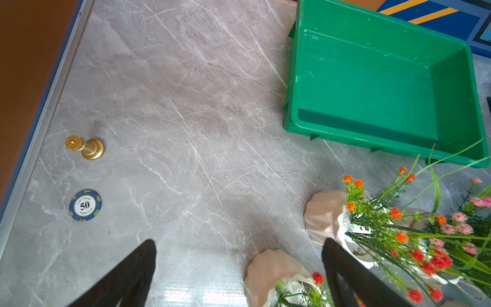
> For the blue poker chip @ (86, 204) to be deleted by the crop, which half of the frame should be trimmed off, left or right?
left
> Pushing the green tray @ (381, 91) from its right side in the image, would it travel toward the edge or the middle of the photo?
the middle
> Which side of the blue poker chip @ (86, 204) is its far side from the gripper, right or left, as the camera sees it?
left
